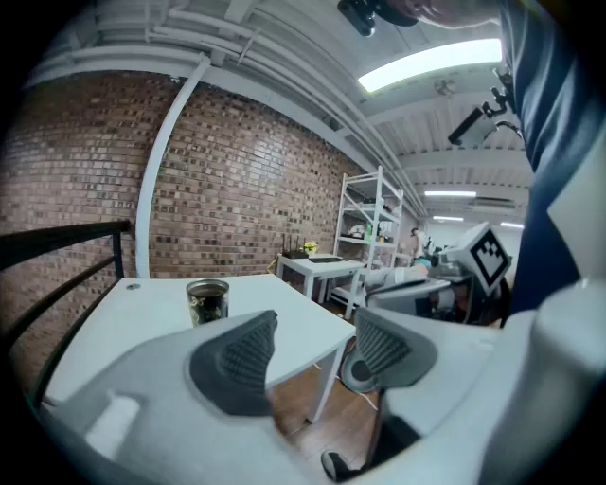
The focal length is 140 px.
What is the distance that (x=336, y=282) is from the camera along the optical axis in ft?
7.951

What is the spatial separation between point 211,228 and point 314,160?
56.87 inches

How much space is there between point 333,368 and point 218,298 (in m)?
0.443

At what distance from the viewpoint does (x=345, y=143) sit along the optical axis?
203.8 centimetres

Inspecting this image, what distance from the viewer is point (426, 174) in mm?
3199

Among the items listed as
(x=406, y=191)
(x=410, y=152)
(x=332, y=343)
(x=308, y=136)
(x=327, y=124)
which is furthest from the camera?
(x=406, y=191)

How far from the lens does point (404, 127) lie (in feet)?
5.900

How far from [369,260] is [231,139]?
2.006 metres

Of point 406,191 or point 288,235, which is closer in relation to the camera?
point 288,235

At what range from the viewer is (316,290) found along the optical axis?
85.84 inches

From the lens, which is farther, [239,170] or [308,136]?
[308,136]

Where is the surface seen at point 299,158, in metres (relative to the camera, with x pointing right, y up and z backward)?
(-0.078, 0.974, -1.549)

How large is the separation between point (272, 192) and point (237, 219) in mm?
448

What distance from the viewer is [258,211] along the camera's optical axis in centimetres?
134.5

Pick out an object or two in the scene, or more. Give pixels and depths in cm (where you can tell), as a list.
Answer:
- table [115,327]
- cup [206,300]: 20.0 cm

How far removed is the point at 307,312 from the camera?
492 millimetres

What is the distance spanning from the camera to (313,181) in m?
1.740

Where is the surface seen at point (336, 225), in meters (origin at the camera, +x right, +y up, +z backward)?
(0.464, 0.232, -2.149)
